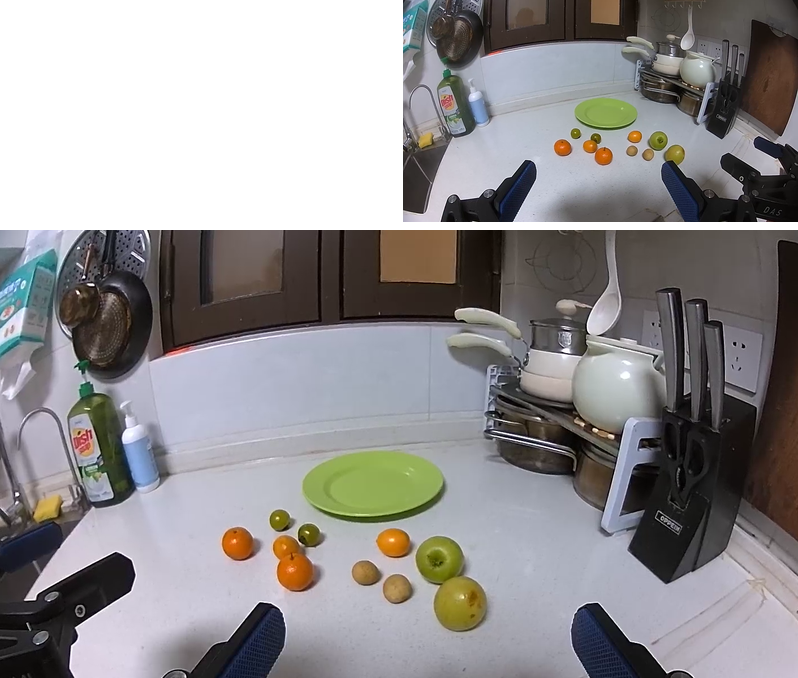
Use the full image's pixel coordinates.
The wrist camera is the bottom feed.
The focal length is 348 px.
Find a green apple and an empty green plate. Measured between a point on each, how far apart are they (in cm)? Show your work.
Green apple: pixel (439, 558), depth ≈ 35.1 cm
Empty green plate: pixel (372, 485), depth ≈ 55.6 cm
Gap in the image plane ≈ 13.1 cm
Depth gap = 55.6 - 35.1 = 20.5 cm
Distance = √(gap in the image plane² + depth gap²) = √(13.1² + 20.5²) = 24.3 cm
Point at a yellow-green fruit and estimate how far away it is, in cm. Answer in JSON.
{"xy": [460, 603], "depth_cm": 29.1}
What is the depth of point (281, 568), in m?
0.339
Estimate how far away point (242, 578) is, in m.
0.356
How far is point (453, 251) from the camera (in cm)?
63.4
